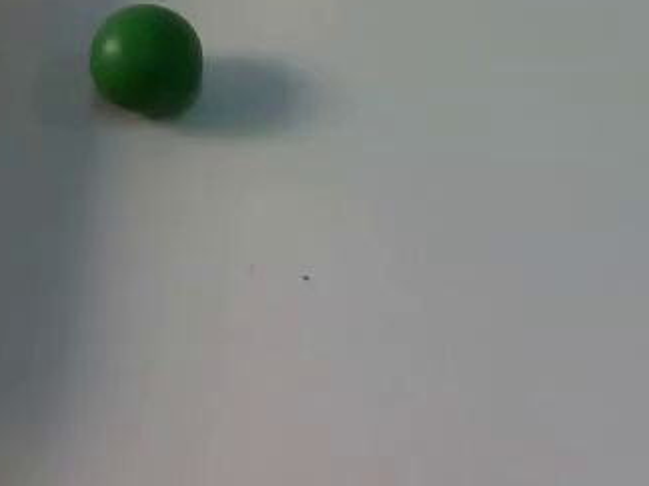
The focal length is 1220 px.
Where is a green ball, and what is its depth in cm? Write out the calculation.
Position in the image: (147, 63)
Endpoints: (89, 62), (203, 62)
Span in the image = 203 - 89 = 114 px
Actual span: about 4.2 cm
Depth = focal length * actual span / span in the image = 1220 * 4.2 / 114 = 44.9 cm
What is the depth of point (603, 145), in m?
0.483
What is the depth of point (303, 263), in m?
0.445
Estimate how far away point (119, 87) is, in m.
0.466
